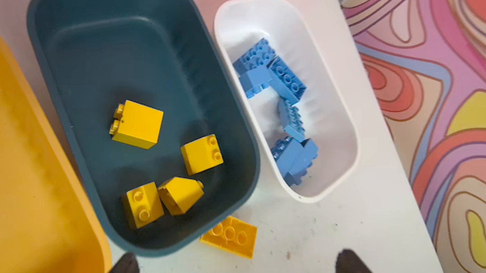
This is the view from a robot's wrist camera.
- For a loop over y counting down from height-1 in top-left-origin pixel coordinates, which is reached first, the yellow lego at pixel (232, 235) or the light blue plastic brick at pixel (290, 117)?
= the yellow lego
- Trimming a strip off just one side edge, which side, right or left, would you crop to cut out the yellow plastic brick at pixel (145, 211) but keep the light blue plastic brick at pixel (290, 117)?
= left
- A card covers exactly one half of the image, right or left. Which half must it be if the yellow plastic brick at pixel (145, 211) is hidden?
= left
